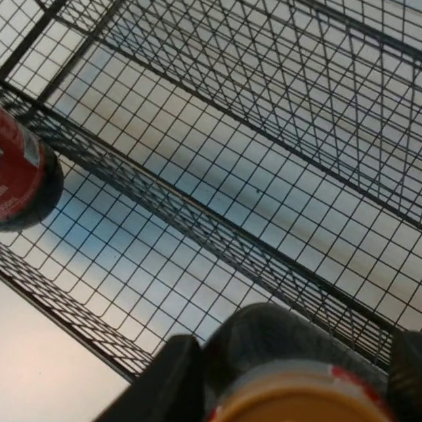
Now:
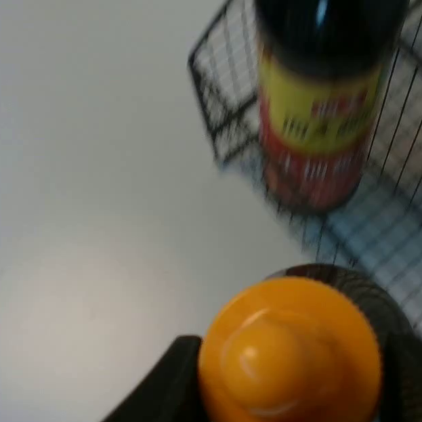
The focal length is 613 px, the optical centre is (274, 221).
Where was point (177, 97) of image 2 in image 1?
out of view
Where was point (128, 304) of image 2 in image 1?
out of view
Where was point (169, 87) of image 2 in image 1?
out of view
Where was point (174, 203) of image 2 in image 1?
out of view
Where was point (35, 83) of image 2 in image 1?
out of view
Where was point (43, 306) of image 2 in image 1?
out of view
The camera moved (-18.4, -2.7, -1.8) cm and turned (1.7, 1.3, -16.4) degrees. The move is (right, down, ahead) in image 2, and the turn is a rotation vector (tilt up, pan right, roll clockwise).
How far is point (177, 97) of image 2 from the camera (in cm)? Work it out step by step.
In image 1: out of view, so can't triangulate
Depth ≈ 50.4 cm
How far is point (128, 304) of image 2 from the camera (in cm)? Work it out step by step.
In image 1: out of view, so can't triangulate
Depth ≈ 43.9 cm
